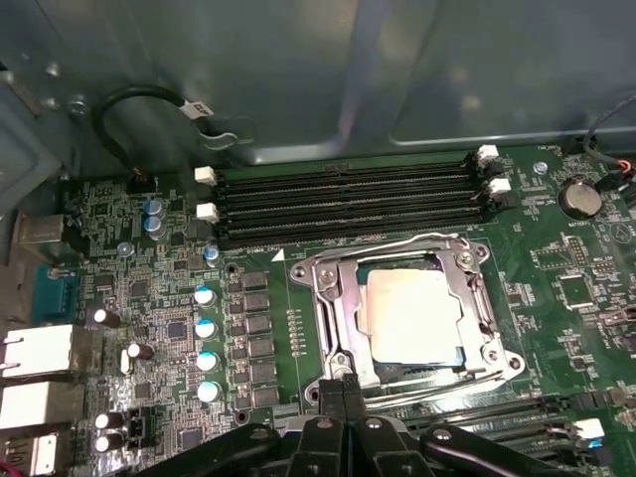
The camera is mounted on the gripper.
Q: Estimate depth: the cpu cover at (338,319).
Options: 14.8 inches | 7.1 inches
A: 7.1 inches
Q: Nearer to camera: the spot at (210,284), or the spot at (392,451)?
Options: the spot at (210,284) | the spot at (392,451)
A: the spot at (392,451)
Q: How far is the cpu cover at (338,319) located from the spot at (36,191)?
Options: 9.3 inches | 14.8 inches | 5.8 inches
A: 5.8 inches
Q: So how far away from us is the spot at (222,249) in this picture?
Options: 4.1 inches | 7.5 inches
A: 7.5 inches
Q: Work out how far the spot at (267,279) is from the camera's viewpoint.
Options: 15.9 inches | 7.4 inches
A: 7.4 inches
Q: how far away is the spot at (36,191) from the camera in this shot
Options: 6.9 inches | 3.8 inches
A: 6.9 inches
